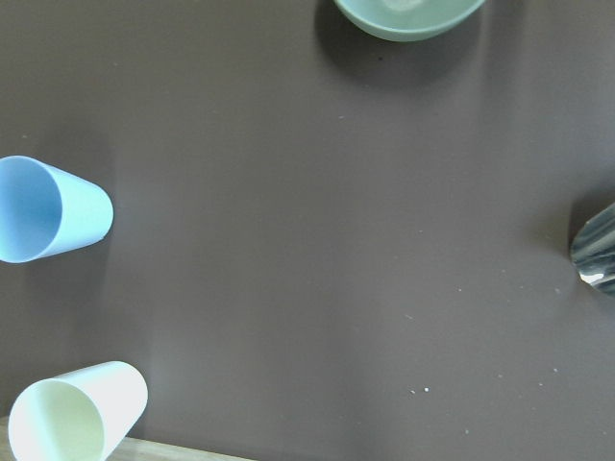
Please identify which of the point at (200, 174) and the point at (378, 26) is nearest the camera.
point at (378, 26)

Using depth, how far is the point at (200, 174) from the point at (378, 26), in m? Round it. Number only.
0.19

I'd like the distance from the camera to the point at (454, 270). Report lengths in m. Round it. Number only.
0.36

